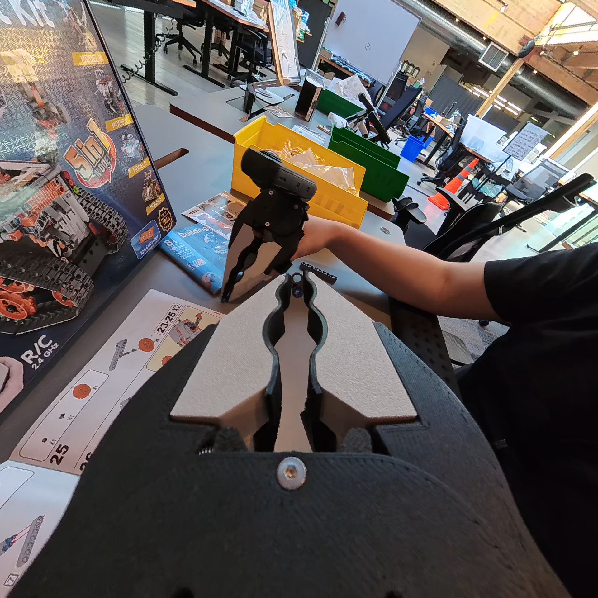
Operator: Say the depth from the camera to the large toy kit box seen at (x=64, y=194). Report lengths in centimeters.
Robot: about 20.7cm
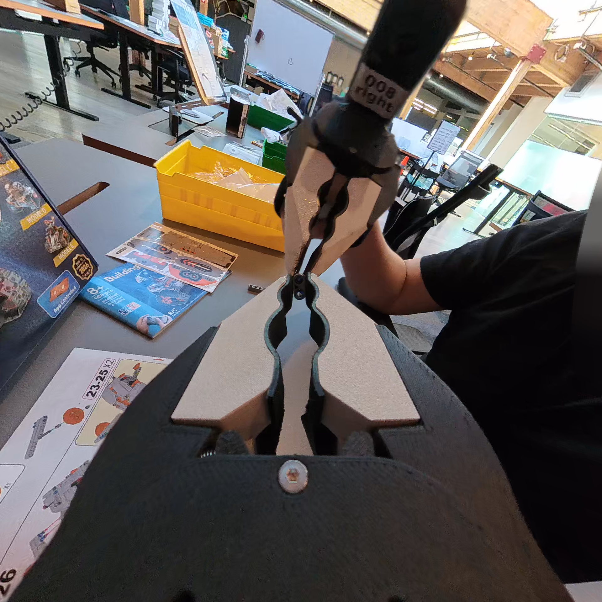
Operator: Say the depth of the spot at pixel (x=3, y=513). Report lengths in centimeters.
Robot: about 17.5cm
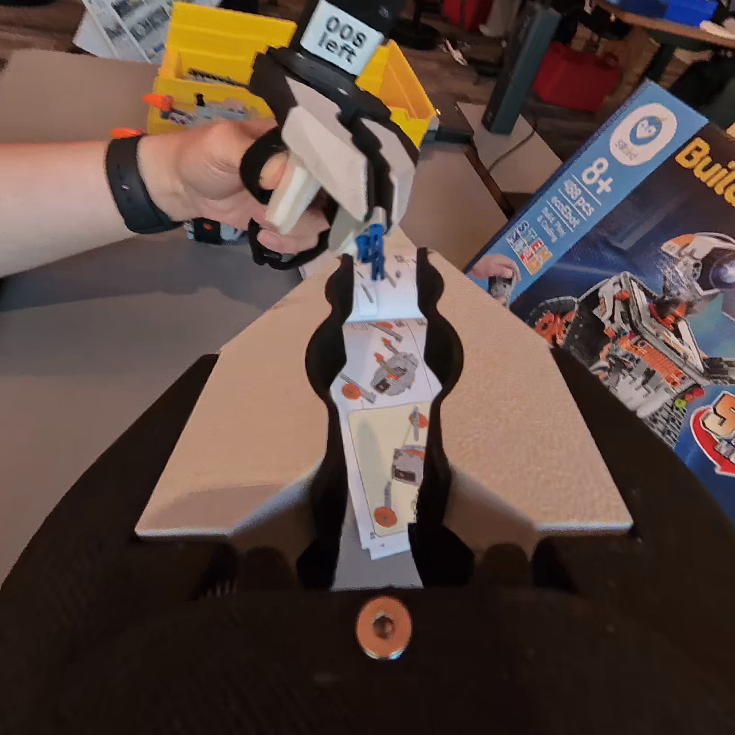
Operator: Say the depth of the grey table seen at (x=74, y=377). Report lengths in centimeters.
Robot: about 33.9cm
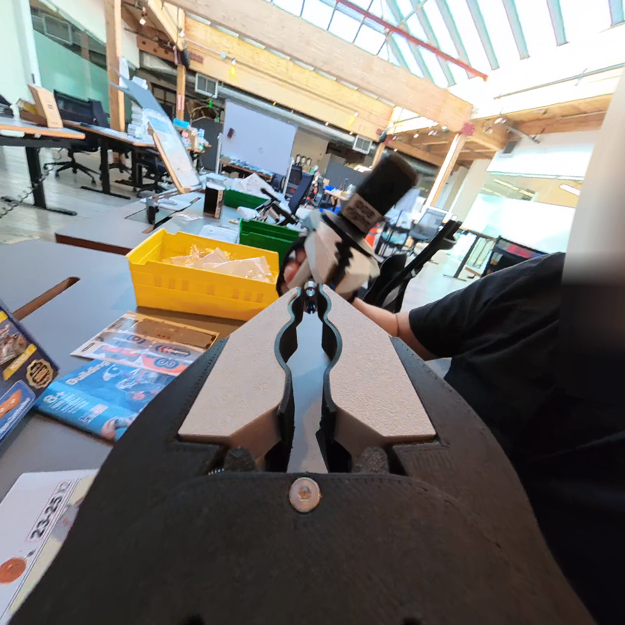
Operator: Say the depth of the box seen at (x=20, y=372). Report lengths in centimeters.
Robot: about 26.6cm
